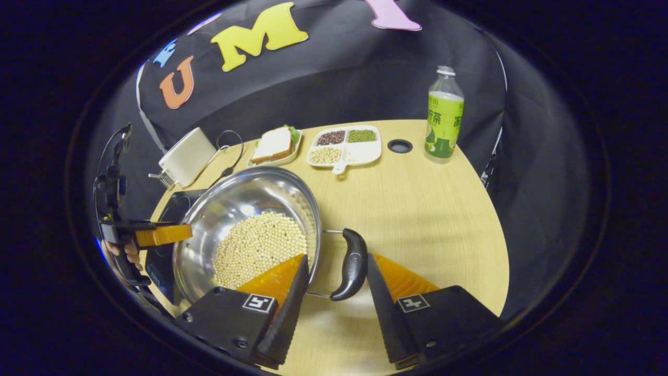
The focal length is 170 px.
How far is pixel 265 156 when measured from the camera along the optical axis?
36.9 centimetres

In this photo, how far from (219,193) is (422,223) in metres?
0.342

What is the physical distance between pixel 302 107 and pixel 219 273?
0.602 meters

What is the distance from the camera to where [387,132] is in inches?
15.28

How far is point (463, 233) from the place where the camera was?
0.181m

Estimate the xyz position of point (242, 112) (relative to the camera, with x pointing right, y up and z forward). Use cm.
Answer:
(-36.8, 36.4, 52.6)

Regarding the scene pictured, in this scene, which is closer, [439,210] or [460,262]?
[460,262]

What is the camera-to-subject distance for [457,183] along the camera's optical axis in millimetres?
239

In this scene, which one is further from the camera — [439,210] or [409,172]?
[409,172]

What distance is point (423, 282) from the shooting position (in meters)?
0.085

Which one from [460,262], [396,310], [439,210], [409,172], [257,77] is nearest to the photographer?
[396,310]

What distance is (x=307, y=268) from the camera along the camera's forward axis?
129 mm

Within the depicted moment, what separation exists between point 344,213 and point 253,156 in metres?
0.290

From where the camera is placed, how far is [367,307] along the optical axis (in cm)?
15.3

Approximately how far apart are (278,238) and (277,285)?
15.0 centimetres

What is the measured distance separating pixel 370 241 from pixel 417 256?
0.068 m

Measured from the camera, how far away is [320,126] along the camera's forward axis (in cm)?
58.6

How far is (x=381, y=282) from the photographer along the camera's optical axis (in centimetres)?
9.5

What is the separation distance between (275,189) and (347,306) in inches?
8.61

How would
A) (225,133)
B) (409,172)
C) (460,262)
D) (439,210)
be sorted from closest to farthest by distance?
(460,262)
(439,210)
(409,172)
(225,133)

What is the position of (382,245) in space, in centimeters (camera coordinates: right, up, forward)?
(6.3, -8.0, 20.6)

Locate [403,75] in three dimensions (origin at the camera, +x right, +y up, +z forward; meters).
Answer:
(0.227, 0.437, 0.389)
